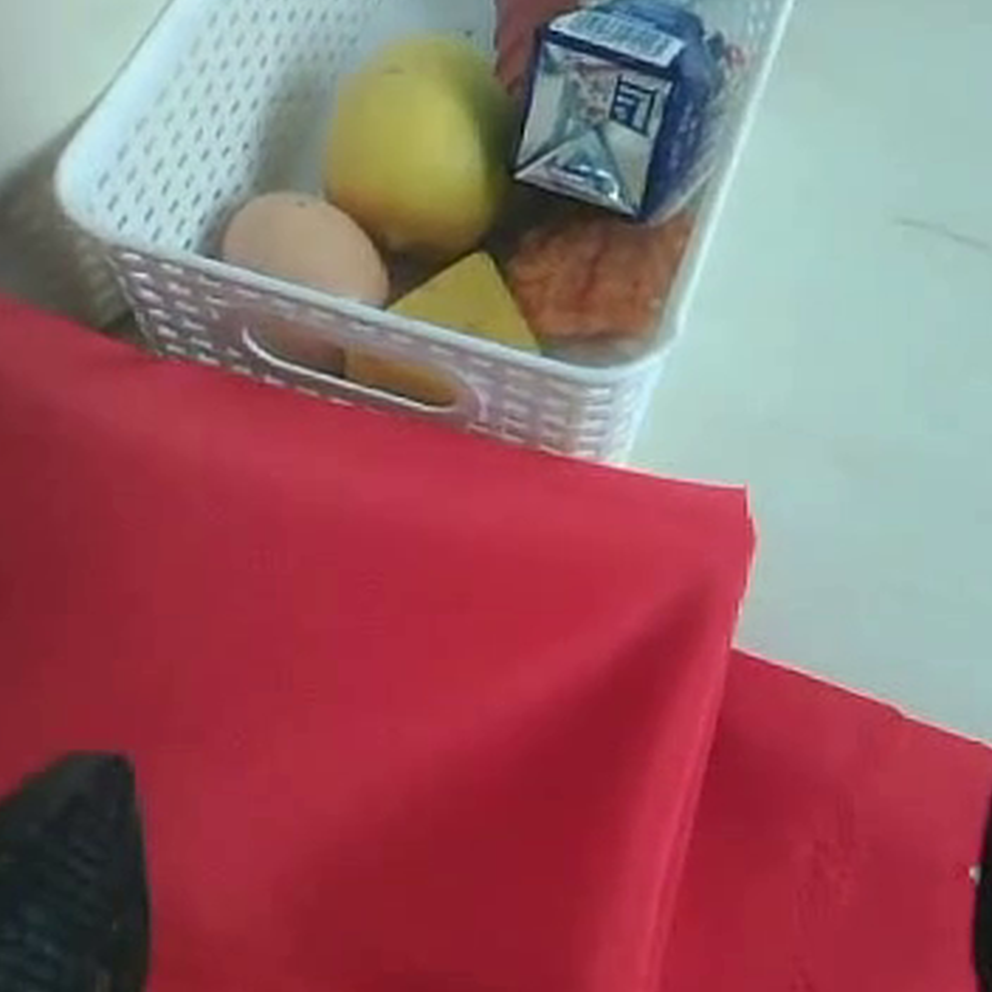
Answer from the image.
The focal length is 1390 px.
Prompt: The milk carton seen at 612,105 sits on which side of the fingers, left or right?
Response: Right.

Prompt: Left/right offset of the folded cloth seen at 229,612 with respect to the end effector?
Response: Left: 7.5 cm.

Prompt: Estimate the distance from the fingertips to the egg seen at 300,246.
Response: 27.4 cm.

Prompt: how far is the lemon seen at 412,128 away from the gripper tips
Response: 28.8 cm.

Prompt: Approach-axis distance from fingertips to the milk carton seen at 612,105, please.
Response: 27.0 cm.

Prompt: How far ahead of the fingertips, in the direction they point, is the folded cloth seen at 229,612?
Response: 18.8 cm.

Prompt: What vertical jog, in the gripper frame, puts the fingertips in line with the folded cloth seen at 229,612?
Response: Down: 6.9 cm.

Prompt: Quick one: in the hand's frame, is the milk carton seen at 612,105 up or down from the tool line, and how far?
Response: Up: 3.6 cm.

